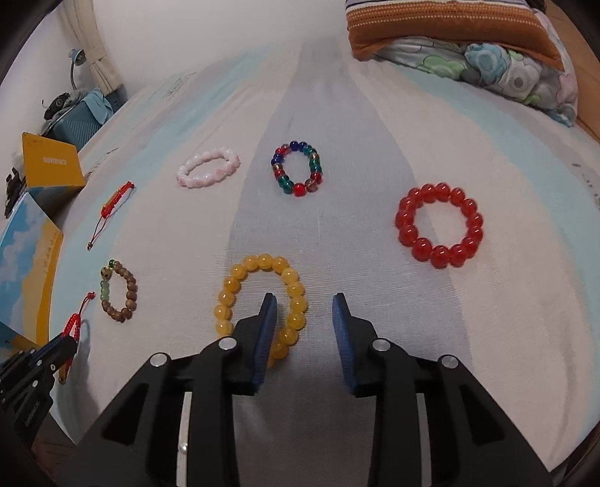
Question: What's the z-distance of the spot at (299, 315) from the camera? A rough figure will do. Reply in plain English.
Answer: Roughly 5 inches from the viewpoint.

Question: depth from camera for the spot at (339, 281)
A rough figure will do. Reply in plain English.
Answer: The spot at (339, 281) sits about 5 inches away.

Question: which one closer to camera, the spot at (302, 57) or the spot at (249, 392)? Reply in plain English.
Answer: The spot at (249, 392) is in front.

